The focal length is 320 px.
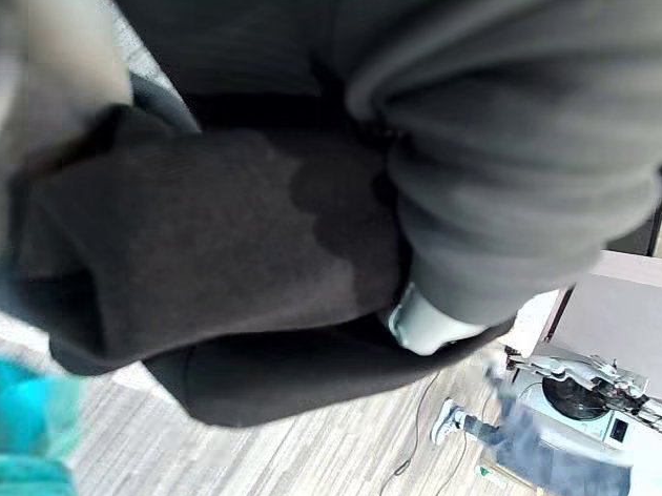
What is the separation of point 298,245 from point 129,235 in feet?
0.145

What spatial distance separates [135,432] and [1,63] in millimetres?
998

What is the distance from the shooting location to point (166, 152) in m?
0.089

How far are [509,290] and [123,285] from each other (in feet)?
0.322

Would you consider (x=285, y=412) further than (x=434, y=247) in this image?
Yes

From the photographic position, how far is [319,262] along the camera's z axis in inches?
3.76

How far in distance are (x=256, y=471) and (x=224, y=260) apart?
46.94 inches

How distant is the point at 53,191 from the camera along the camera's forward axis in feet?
0.289

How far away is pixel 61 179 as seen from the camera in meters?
0.089

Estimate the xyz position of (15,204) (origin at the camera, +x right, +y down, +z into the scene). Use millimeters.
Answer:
(-92, -13, 95)

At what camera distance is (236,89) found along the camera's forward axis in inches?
3.93

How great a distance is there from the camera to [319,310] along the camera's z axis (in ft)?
0.309

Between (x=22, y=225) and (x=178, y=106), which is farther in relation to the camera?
(x=178, y=106)

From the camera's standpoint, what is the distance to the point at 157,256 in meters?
0.086

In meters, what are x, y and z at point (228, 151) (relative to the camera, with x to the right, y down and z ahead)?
(-0.029, -0.027, 0.091)

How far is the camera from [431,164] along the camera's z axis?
6.6 cm

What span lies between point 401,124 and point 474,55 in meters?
0.017

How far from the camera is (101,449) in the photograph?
2.565ft

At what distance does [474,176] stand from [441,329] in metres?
0.047

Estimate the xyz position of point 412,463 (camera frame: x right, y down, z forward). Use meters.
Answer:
(0.393, 1.040, 1.492)

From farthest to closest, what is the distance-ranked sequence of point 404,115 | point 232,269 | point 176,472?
point 176,472 > point 232,269 > point 404,115

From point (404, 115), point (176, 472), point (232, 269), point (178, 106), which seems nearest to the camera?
point (404, 115)

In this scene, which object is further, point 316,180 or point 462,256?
point 316,180
